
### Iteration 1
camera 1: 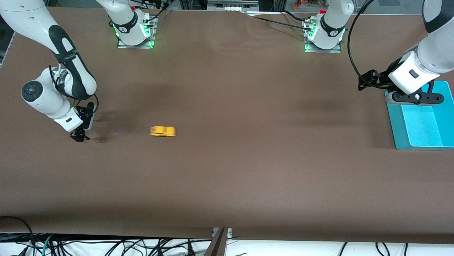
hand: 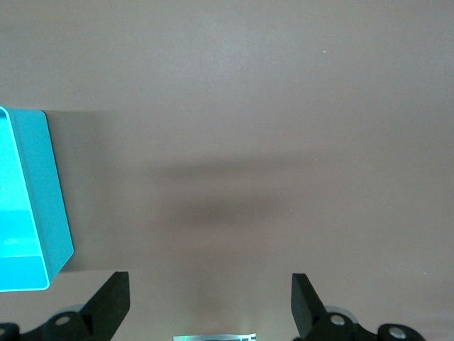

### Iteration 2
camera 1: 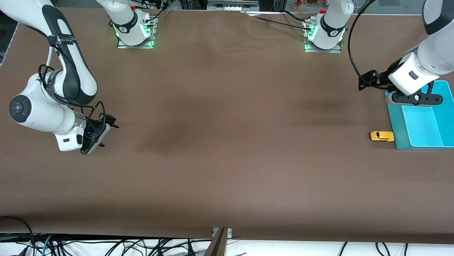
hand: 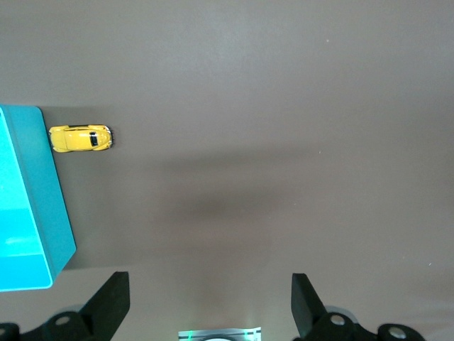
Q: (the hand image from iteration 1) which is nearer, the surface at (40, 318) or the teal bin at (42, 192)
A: teal bin at (42, 192)
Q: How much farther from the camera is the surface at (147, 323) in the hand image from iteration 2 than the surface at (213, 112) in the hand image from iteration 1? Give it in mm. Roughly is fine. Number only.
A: 135
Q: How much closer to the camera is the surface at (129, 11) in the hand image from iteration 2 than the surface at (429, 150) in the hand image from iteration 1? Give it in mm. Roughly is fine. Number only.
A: 81
